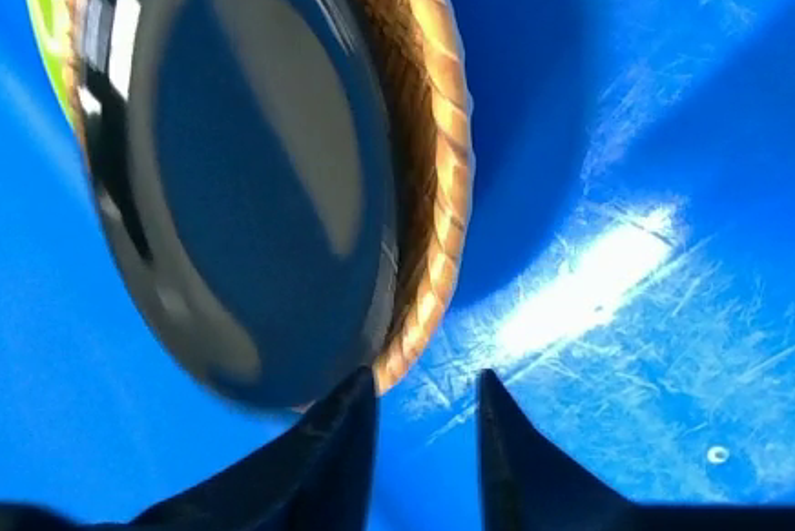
From the jaws, the green plate located at x=39, y=8 is off to the left as seen in the photo.
the green plate located at x=39, y=8 is the destination; in depth from the camera, the woven plate located at x=429, y=134 goes farther
Compared with the woven plate located at x=429, y=134, the green plate located at x=39, y=8 sits to the left in the photo.
Vertical direction in the photo, the green plate located at x=39, y=8 to the woven plate located at x=429, y=134: down.
